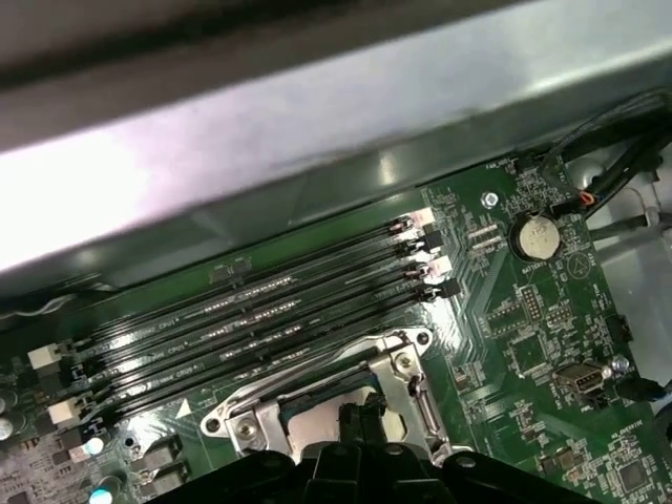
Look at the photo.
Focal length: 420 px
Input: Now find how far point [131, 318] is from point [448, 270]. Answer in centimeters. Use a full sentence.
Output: A string stretched from point [448, 270] to point [131, 318] would measure 12.8 cm.
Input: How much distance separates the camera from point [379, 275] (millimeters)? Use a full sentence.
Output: From where the picture was taken, point [379, 275] is about 179 mm away.
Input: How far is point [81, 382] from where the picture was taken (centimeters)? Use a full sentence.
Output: The distance between the lens and point [81, 382] is 15.2 cm.
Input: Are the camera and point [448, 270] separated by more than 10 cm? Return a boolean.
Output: true
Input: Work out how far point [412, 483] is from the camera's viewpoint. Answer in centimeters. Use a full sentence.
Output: The camera is separated from point [412, 483] by 8.9 cm.
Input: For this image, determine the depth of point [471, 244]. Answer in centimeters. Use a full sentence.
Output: In camera coordinates, point [471, 244] has a depth of 19.0 cm.
